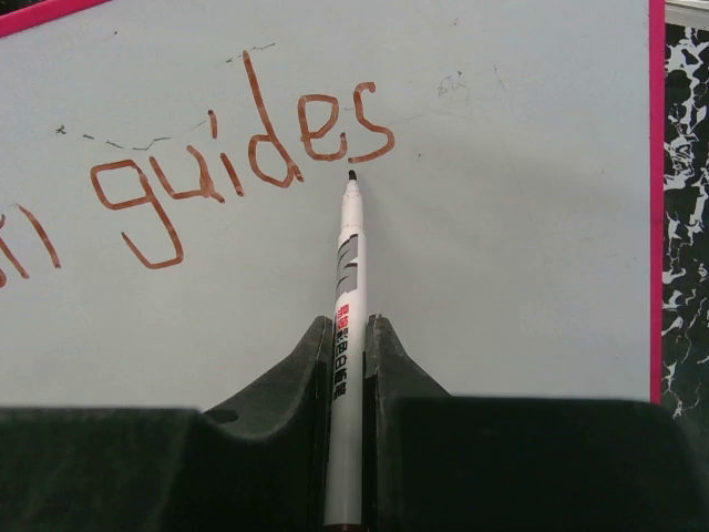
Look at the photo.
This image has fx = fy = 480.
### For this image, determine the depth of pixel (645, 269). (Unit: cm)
22.2 cm

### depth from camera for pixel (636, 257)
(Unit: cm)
21.8 cm

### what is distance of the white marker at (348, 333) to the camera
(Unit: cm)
13.3 cm

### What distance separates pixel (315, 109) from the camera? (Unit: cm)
18.4 cm

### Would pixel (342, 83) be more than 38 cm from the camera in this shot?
nope

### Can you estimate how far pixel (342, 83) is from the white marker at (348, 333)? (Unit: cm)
9.8 cm

